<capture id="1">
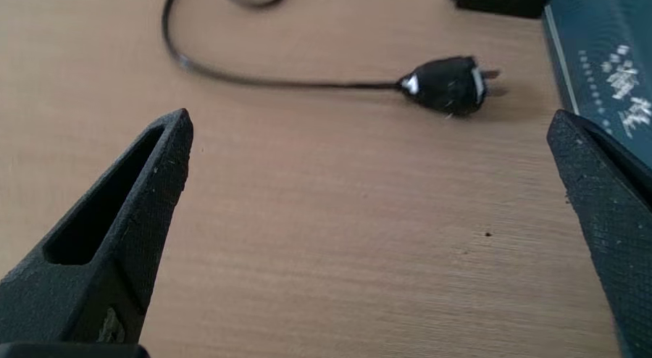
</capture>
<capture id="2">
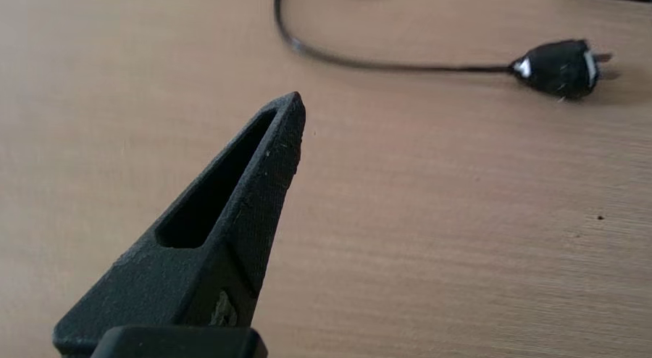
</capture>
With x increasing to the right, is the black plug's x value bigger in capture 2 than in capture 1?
yes
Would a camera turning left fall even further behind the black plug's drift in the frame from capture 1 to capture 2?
yes
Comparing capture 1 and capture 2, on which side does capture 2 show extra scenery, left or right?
left
